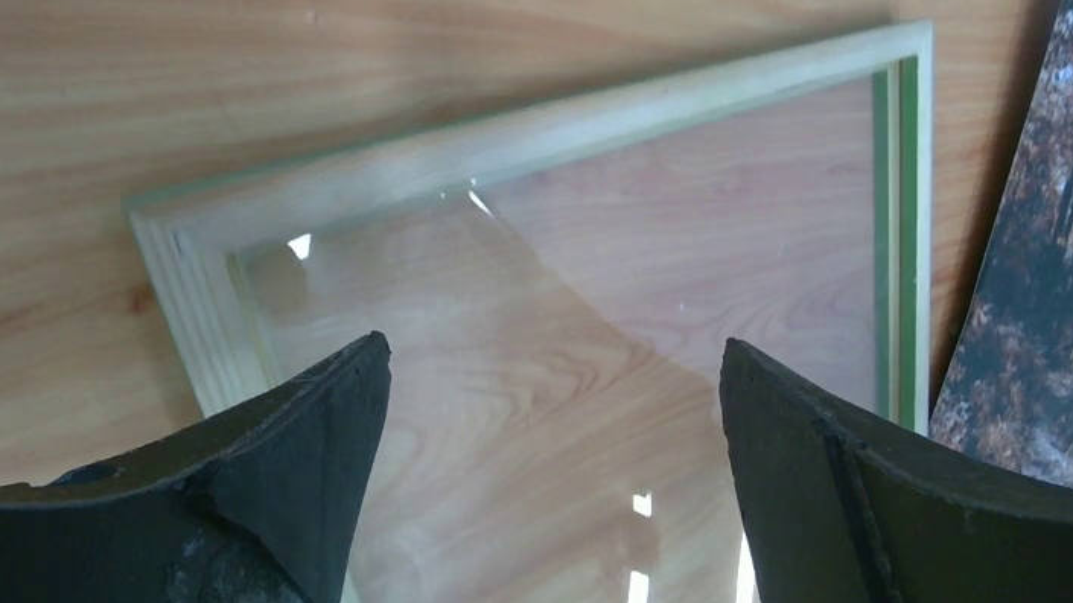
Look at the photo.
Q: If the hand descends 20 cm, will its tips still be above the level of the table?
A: No
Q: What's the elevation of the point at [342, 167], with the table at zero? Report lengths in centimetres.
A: It's 2.0 cm up.
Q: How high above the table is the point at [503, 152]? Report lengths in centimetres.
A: It's 2.1 cm up.
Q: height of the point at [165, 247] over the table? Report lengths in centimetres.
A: Its height is 1.9 cm.
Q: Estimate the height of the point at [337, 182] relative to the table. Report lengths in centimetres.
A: It's 2.0 cm up.
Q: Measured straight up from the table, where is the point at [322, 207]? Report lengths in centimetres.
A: Its height is 1.9 cm.
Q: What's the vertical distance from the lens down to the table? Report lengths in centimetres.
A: The camera is at 18.2 cm.
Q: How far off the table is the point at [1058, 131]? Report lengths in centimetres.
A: Its height is 2.2 cm.
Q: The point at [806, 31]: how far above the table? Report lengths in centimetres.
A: It's 0.0 cm up.
